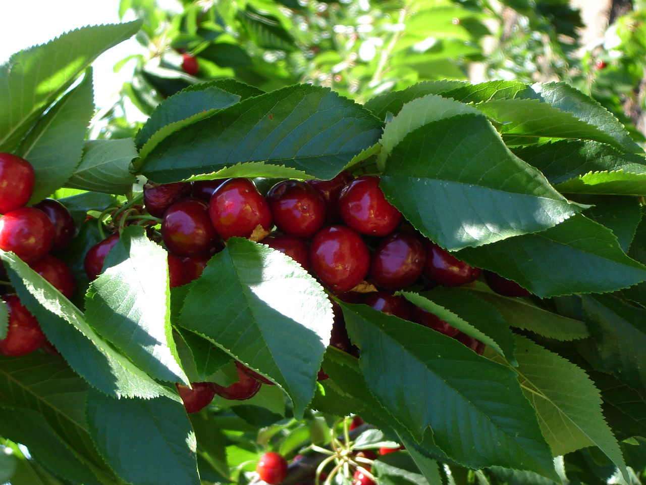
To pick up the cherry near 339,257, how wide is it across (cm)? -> Around 2.5 centimetres.
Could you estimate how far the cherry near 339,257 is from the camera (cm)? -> Around 29.3 centimetres.
